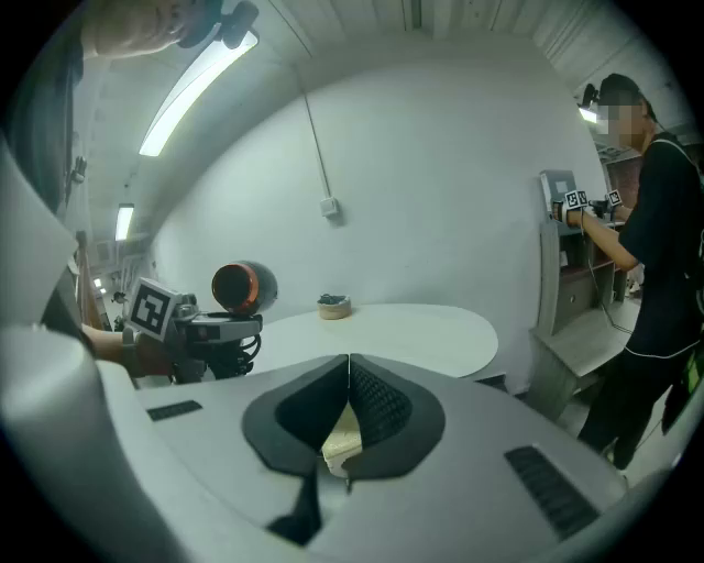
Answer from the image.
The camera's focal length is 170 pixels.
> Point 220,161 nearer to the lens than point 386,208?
No.
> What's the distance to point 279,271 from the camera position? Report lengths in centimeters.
110.3cm.
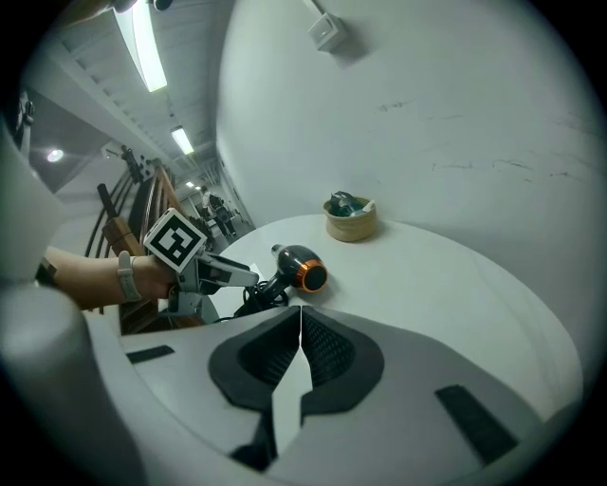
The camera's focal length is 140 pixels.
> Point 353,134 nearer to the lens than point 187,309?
No.
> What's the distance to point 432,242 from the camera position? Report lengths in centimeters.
27.8cm.
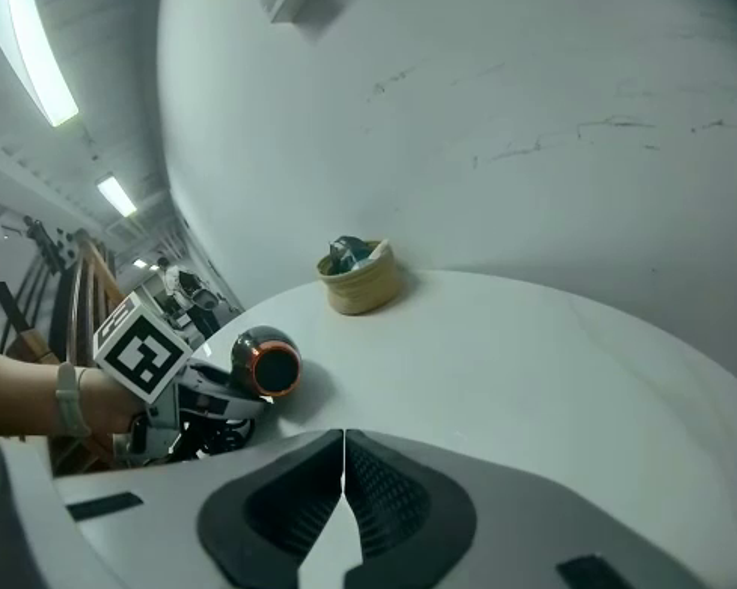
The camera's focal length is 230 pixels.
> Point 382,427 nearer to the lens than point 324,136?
Yes.
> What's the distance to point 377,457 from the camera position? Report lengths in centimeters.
7.3cm.
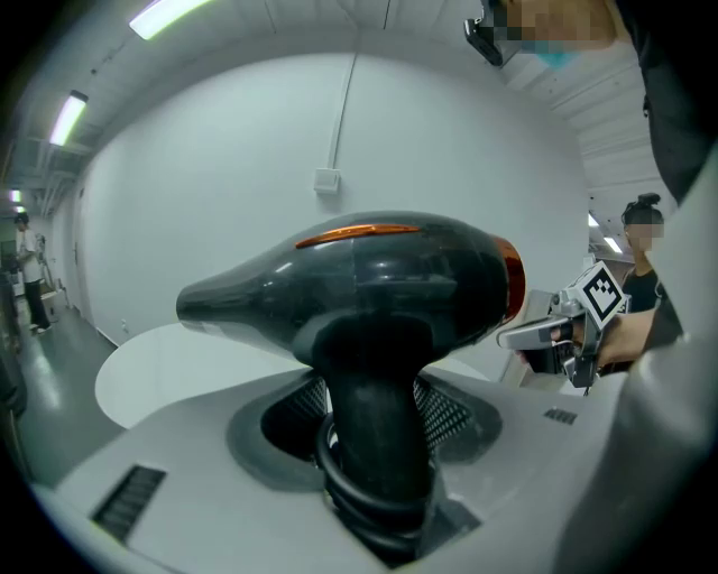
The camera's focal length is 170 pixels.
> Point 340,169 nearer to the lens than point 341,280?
No.
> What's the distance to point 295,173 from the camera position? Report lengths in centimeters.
59.0cm.
